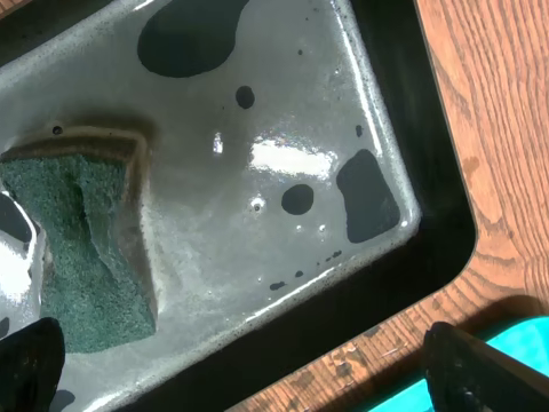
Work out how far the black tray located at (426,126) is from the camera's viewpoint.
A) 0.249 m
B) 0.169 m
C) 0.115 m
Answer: B
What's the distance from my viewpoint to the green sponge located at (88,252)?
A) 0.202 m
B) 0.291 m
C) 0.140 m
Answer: C
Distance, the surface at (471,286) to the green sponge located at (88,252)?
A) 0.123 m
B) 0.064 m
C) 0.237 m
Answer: C
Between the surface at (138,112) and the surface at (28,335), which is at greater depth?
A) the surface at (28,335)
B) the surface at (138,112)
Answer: B
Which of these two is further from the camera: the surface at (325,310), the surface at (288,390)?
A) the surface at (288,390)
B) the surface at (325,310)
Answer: A
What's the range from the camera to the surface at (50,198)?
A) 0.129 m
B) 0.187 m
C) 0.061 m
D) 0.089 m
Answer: A
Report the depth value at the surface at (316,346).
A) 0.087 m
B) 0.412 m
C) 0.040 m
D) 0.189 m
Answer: D
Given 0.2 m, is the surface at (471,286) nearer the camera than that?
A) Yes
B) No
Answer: B
